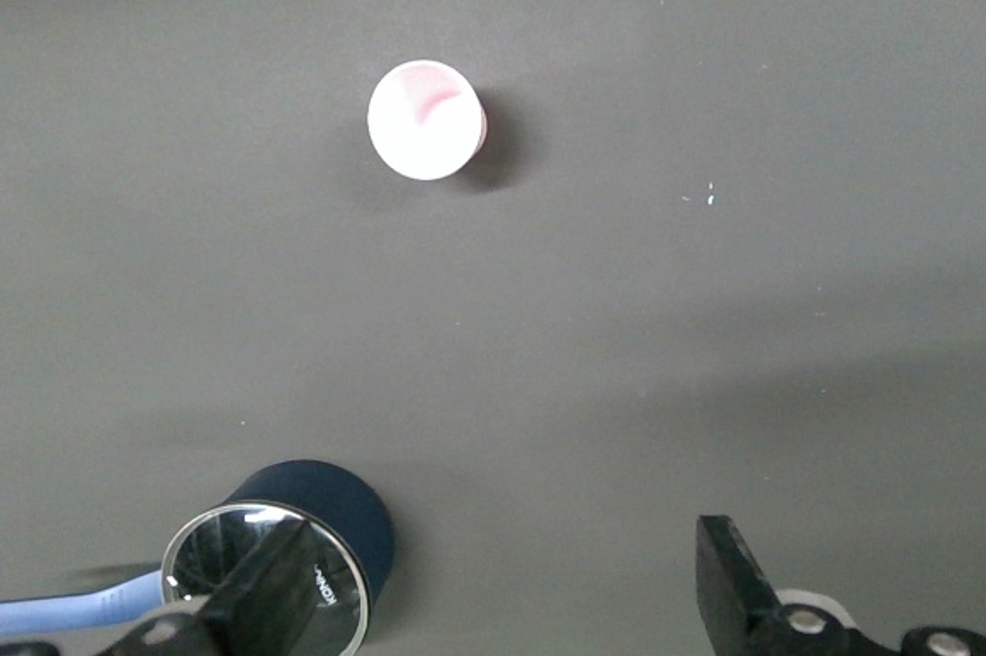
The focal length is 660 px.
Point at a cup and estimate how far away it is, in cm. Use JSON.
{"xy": [425, 116], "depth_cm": 49.7}
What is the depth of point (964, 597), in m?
0.572
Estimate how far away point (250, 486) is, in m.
0.560
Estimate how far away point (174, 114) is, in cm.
52.7
